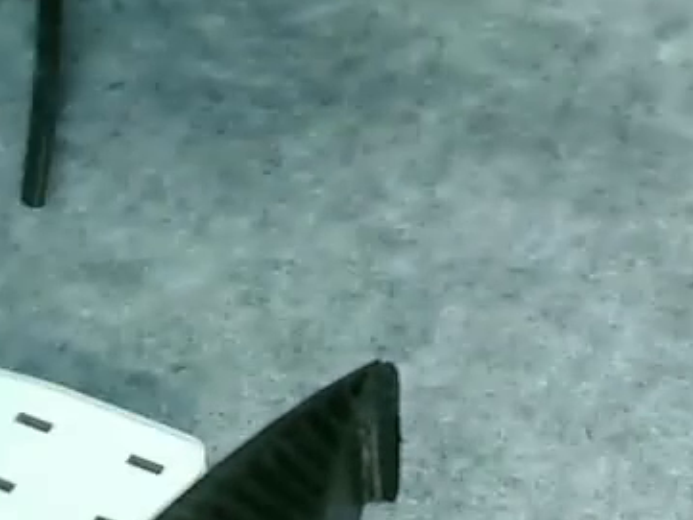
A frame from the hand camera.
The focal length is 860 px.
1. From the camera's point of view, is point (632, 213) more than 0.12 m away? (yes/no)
yes
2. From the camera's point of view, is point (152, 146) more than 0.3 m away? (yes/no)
no
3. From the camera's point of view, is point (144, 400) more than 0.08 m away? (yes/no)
yes
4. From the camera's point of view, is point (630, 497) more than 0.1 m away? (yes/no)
yes
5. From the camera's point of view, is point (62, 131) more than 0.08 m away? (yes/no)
yes
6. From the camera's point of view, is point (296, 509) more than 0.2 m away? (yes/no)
no
